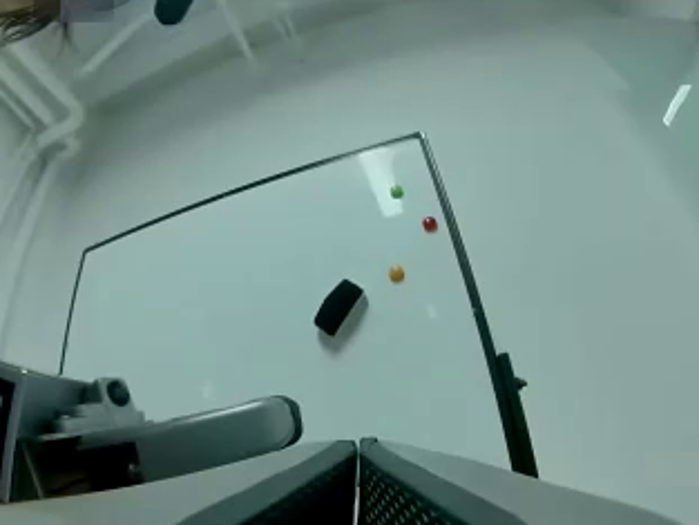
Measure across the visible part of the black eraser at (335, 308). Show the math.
Physical span: about 10.0 cm
Edges: (320, 330), (352, 284)
Apparent span = sqrt((352 - 320)^2 + (330 - 284)^2) = 56 px
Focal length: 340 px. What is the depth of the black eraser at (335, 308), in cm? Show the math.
Depth = focal length * physical span / apparent span = 340 * 10.0 / 56 = 60.7 cm
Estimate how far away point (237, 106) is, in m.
1.60
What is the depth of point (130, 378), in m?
0.68
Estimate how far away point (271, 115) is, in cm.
150.3
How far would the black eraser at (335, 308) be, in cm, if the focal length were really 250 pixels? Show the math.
Depth = focal length * physical span / apparent span = 250 * 10.0 / 56 = 44.6 cm
